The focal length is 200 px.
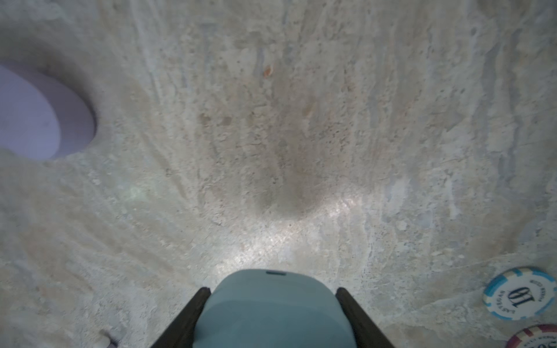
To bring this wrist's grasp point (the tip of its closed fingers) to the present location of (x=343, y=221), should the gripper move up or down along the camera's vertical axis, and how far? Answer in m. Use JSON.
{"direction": "up", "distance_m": 0.030}

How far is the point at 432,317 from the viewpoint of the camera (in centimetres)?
14.6

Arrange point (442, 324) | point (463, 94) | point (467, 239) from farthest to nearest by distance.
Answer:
point (442, 324) > point (467, 239) > point (463, 94)

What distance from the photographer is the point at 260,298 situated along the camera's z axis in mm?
71

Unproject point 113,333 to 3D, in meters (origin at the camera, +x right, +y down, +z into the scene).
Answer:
(-0.150, 0.132, 0.189)

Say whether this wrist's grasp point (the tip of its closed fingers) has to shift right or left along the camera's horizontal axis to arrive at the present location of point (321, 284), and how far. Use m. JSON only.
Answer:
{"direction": "right", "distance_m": 0.024}

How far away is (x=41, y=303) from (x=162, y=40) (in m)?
0.252

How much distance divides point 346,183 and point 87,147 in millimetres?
168

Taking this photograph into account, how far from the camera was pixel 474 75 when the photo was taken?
0.096 metres

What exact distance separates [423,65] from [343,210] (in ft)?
0.266

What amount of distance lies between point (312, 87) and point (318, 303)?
96mm

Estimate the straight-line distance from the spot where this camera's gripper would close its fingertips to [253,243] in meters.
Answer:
0.048

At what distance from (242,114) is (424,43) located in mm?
95

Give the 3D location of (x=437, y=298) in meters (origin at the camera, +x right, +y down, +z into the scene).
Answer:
(0.122, 0.074, 0.140)

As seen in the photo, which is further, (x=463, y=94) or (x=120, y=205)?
(x=120, y=205)

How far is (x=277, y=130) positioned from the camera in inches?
4.45

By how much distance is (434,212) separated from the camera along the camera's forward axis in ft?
0.393

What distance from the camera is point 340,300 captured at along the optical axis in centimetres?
8.3

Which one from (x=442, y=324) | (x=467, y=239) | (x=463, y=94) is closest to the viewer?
(x=463, y=94)

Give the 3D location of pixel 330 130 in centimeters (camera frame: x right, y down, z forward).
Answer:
(3.5, -3.0, 11.0)

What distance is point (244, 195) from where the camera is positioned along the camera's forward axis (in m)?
0.128

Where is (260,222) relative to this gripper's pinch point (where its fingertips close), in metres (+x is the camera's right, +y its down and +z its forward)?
(-0.005, -0.028, 0.039)

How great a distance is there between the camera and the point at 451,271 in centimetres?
13.2

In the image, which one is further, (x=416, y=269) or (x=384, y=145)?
(x=416, y=269)

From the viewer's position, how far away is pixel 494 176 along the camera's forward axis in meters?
0.110

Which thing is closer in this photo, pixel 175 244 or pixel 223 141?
pixel 223 141

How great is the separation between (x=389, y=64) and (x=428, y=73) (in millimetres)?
19
